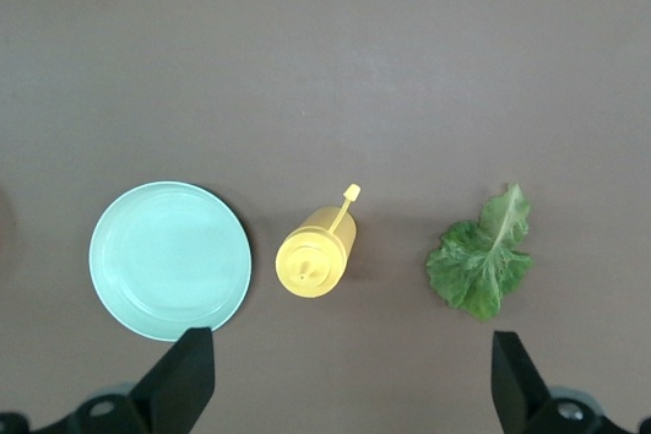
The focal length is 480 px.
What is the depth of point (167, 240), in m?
0.59
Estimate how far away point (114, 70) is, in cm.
58.3
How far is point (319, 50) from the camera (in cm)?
58.0
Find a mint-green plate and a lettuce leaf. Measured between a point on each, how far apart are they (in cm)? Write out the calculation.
Mint-green plate: at (169, 248), depth ≈ 59.0 cm
Lettuce leaf: at (477, 266), depth ≈ 58.0 cm
Difference across the image ≈ 38.3 cm
Depth difference = 59.0 - 58.0 = 1.0 cm
Distance = √(difference across the image² + depth difference²) = √(38.3² + 1.0²) = 38.3 cm
